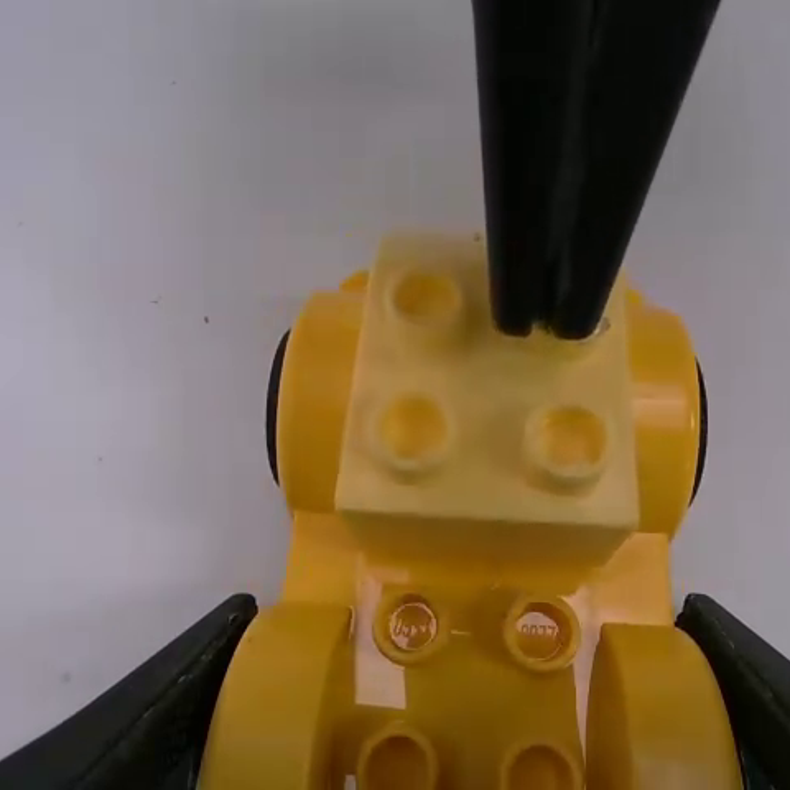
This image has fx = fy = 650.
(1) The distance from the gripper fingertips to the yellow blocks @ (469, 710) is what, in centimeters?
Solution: around 1.9 centimetres
